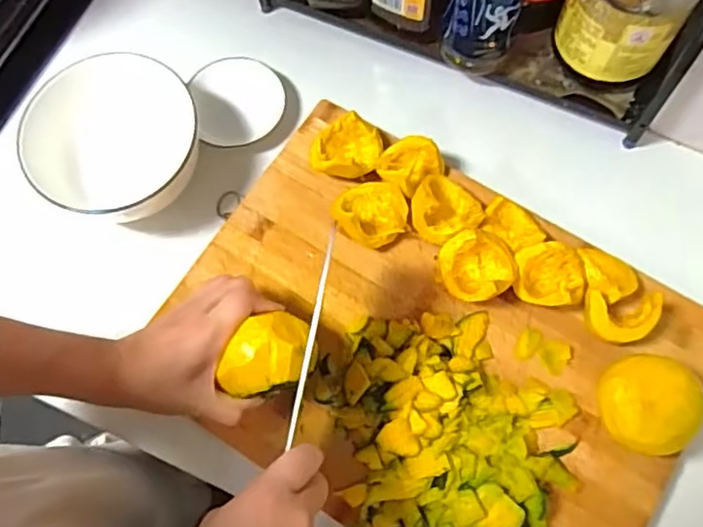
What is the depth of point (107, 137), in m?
0.532
